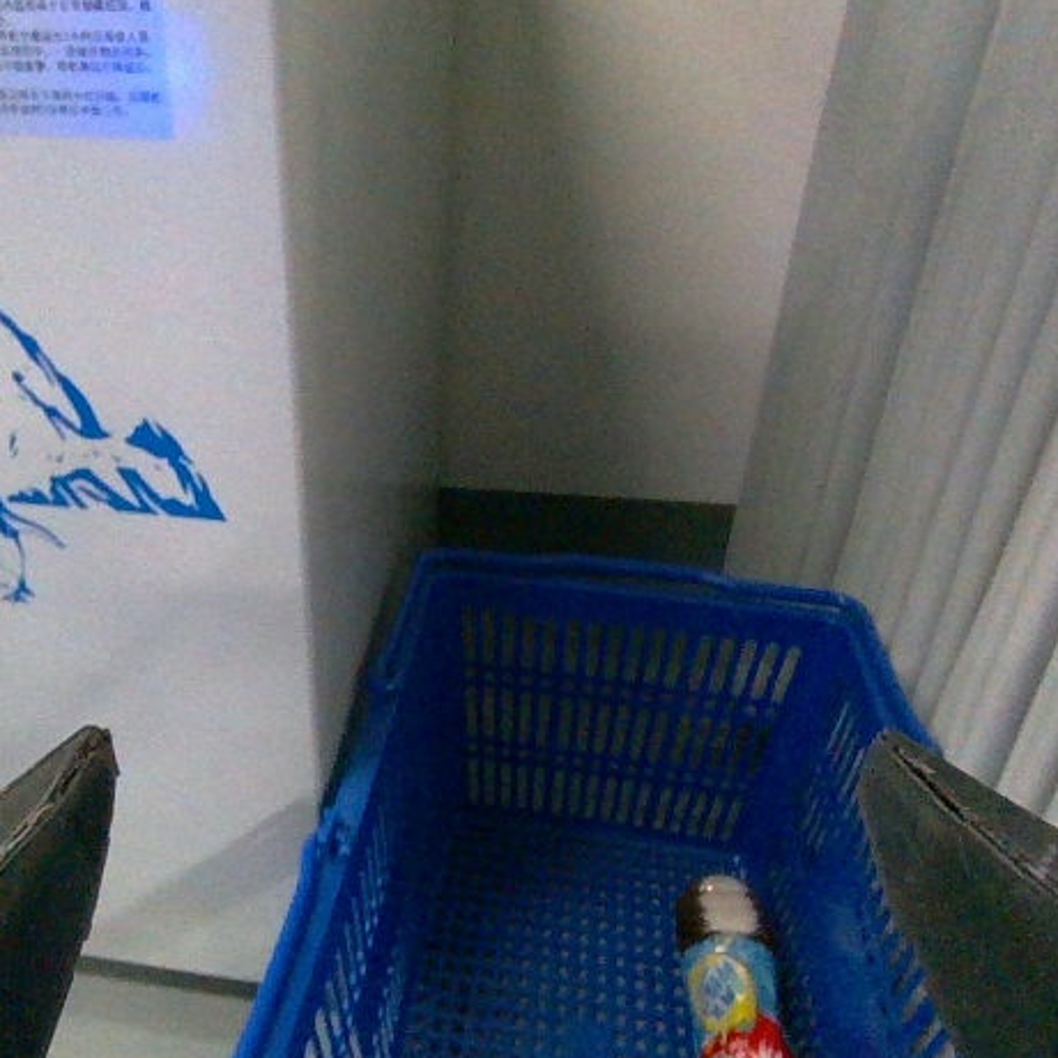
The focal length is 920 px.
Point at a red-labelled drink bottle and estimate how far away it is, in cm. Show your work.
Location: (732, 1013)
Edge pixels: (688, 996), (775, 985)
Span in the image = sqrt((775 - 688)^2 + (996 - 985)^2) = 88 px
True span: about 5.7 cm
Depth = focal length * true span / span in the image = 920 * 5.7 / 88 = 59.6 cm
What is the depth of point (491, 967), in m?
0.666
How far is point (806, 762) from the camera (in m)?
0.605
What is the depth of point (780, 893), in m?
0.645
